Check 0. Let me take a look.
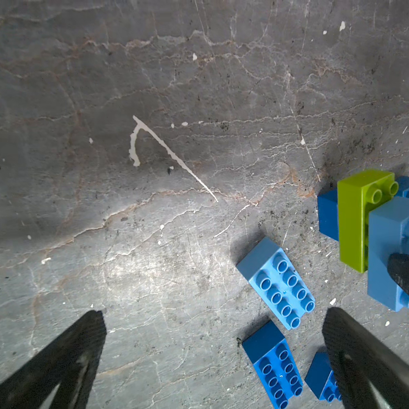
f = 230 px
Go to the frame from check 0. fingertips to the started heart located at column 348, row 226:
122 millimetres.
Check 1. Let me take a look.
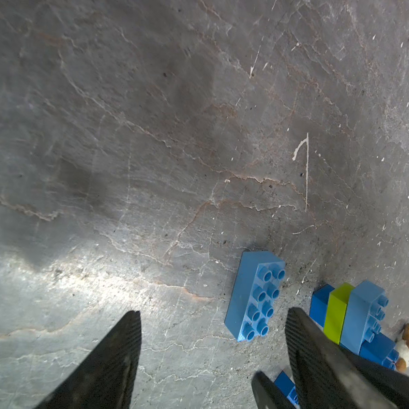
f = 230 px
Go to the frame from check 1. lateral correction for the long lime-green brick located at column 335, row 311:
Right.
